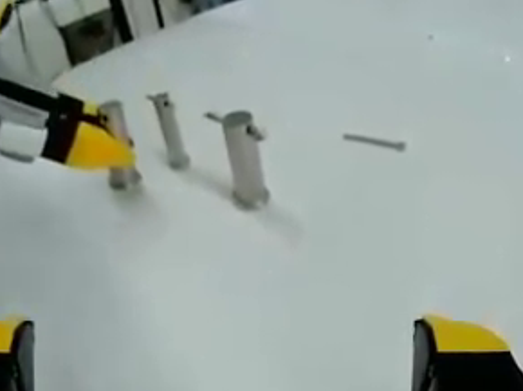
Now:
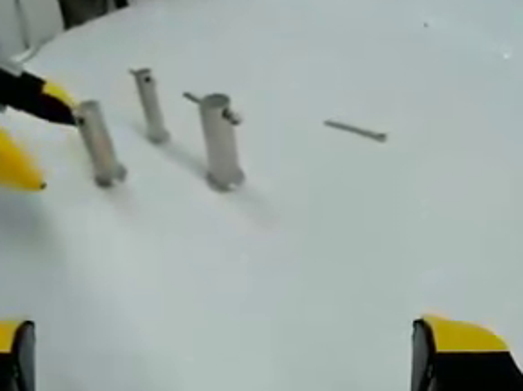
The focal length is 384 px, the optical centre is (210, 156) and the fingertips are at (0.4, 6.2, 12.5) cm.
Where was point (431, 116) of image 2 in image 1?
[445, 122]
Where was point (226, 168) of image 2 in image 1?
[250, 186]
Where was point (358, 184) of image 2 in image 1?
[380, 193]
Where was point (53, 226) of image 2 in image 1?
[76, 250]
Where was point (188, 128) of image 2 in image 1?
[210, 149]
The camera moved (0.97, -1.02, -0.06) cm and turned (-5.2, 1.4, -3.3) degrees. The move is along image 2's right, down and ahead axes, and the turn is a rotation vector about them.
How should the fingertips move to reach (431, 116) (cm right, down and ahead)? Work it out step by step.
Same point in image 1: (445, 122)
Lens distortion: too large to triangulate
Estimated depth: about 29.3 cm
Right of the camera: about 19.2 cm
Down from the camera: about -3.5 cm
Offset = (right, down, depth) - fingertips = (19.2, -3.5, 29.3) - (0.4, 6.2, 12.5) = (18.8, -9.7, 16.8) cm
Between the fingers? no
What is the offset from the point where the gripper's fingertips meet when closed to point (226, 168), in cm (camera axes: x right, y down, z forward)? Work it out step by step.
Same point in image 1: (250, 186)
Lens distortion: small
With the camera's turn undone = (250, 186) rotated by (5.2, -1.4, 3.3) degrees = (240, 153)
Disparity in y = 153 - 168 = -15 px
Pixels from centre = 153 - 156 = -3 px
Depth = (focal length * move down - pixels from centre * move ahead) / disparity = (384 * (-1.02) - (-3) * (-0.06)) / (-15) = (-391.68 - 0.18) / (-15) = -391.86 / (-15) = 26.1 cm
Right of the camera = (x - centre x) * depth / focal length = (226 - 210) * 26.1 / 384 = 1.1 cm
Down from the camera = (y - centre y) * depth / focal length = (168 - 156) * 26.1 / 384 = 0.8 cm
Offset = (right, down, depth) - fingertips = (1.1, 0.8, 26.1) - (0.4, 6.2, 12.5) = (0.7, -5.4, 13.6) cm
Between the fingers? no
